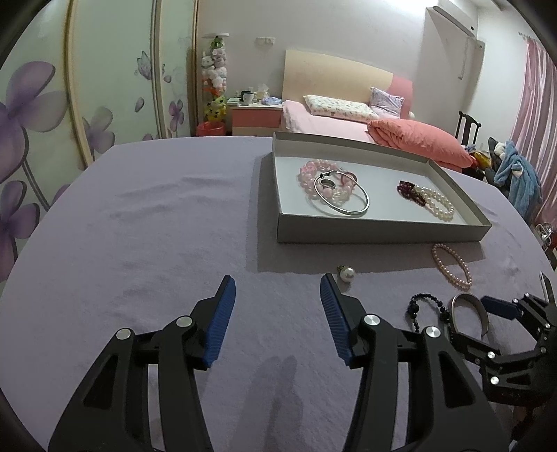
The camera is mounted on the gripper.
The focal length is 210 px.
Of point <430, 186> and point <285, 208>, the one nearer the lens is point <285, 208>.
From where the picture was taken, point <288, 106> is about 65.5 in away.
Of point <166, 228> and point <313, 369>, the lower depth value goes to point <313, 369>.
The z-distance from the camera to point <312, 195> is 9.8 in.
